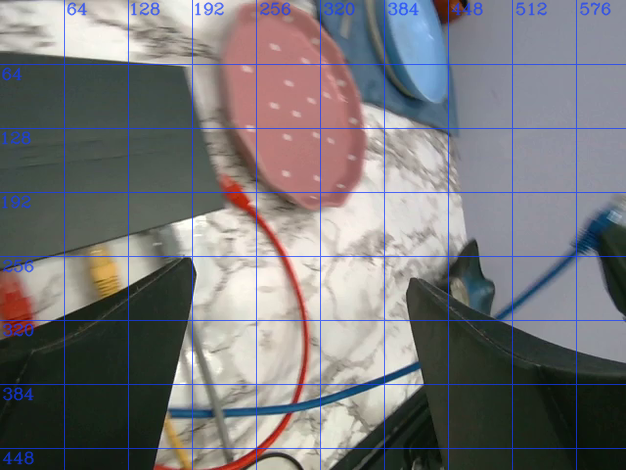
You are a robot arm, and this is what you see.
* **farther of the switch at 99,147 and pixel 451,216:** pixel 451,216
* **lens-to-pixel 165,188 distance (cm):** 23.5
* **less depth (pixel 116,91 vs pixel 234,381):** pixel 116,91
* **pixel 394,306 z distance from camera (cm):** 49.1
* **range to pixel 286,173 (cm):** 34.5
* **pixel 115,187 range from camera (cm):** 21.1
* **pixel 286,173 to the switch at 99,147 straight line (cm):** 16.6
